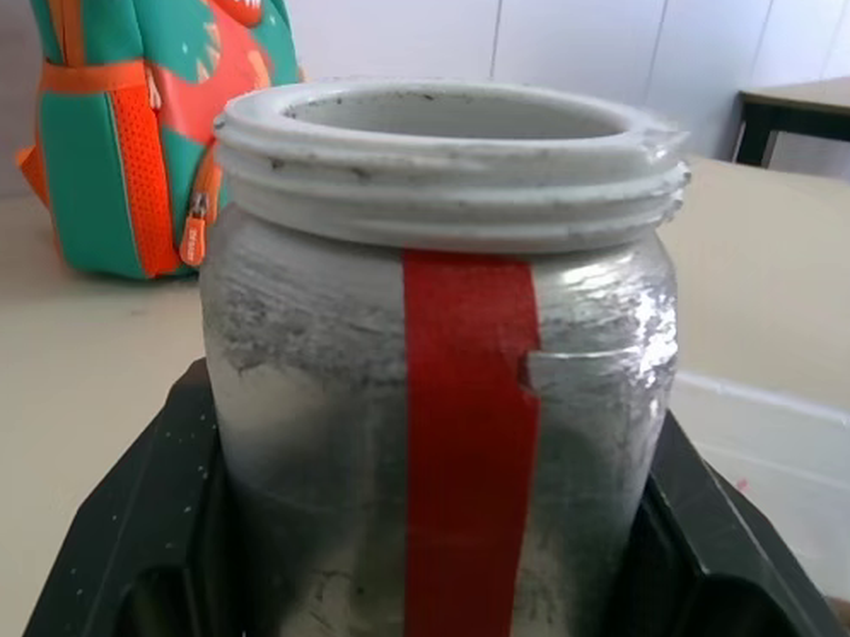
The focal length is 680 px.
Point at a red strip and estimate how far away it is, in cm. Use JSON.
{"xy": [473, 327], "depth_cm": 5.5}
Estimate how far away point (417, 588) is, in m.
0.060
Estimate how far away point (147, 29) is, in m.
0.351
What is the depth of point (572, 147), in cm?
5.4
